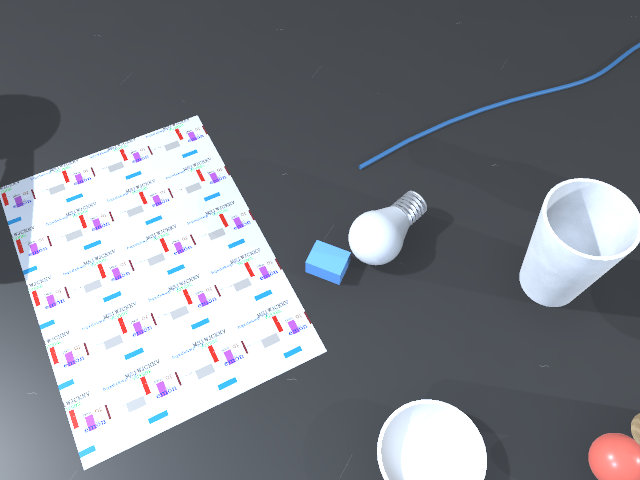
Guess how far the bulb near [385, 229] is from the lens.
21.1 inches
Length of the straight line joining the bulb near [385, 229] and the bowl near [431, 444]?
7.0 inches
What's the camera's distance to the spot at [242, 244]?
22.9 inches
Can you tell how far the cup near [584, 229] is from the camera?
20.9 inches
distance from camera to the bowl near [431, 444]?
19.1 inches
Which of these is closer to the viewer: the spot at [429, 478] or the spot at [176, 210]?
the spot at [429, 478]
